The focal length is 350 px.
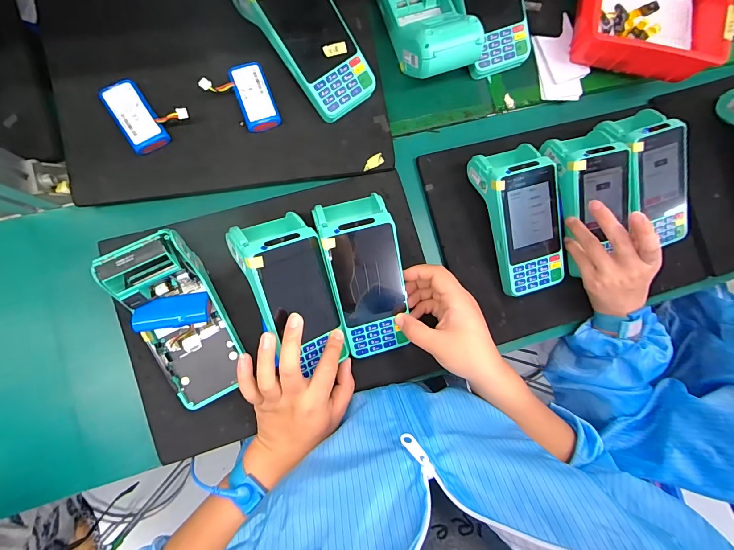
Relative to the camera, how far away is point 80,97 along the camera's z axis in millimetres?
359

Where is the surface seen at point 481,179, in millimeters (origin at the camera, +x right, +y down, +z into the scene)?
(134, -111, 410)

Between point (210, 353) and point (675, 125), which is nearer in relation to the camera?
point (210, 353)

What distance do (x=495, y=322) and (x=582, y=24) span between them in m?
0.387

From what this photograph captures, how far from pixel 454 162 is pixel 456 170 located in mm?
10

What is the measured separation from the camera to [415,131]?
1.439ft

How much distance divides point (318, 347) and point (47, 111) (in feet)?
1.203

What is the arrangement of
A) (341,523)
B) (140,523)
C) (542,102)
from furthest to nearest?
(140,523) > (542,102) > (341,523)

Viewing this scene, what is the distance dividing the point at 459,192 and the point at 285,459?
358 mm

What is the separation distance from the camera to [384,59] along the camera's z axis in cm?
43.1

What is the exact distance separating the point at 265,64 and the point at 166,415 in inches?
15.75

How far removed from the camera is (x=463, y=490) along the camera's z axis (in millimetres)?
248

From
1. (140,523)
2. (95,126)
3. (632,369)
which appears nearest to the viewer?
(95,126)

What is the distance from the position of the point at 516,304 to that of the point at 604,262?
10.5cm

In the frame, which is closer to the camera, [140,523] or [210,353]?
[210,353]

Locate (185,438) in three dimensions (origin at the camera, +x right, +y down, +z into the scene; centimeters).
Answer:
(-19.4, 17.5, 37.2)

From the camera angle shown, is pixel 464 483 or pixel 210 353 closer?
pixel 464 483

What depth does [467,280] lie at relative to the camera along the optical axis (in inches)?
17.14

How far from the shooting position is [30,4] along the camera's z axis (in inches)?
14.25

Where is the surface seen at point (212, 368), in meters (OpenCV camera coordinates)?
(-0.162, 0.098, 0.368)

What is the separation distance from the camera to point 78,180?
36.5 cm

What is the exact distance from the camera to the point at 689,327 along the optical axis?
581 millimetres

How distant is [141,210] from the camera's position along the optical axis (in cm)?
39.6
